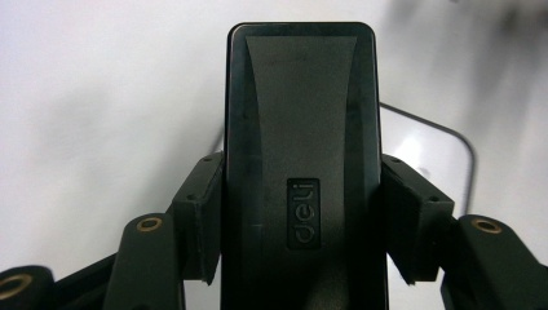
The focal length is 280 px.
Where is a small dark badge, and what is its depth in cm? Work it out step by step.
Location: (303, 187)
Endpoints: (303, 178), (303, 248)
Span in the image = 248 - 178 = 70 px
Actual span: about 1.8 cm
Distance from the camera = focal length * actual span / span in the image = 280 * 1.8 / 70 = 7.2 cm
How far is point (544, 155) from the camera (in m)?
0.20
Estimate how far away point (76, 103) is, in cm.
19.1
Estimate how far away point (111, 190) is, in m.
0.17
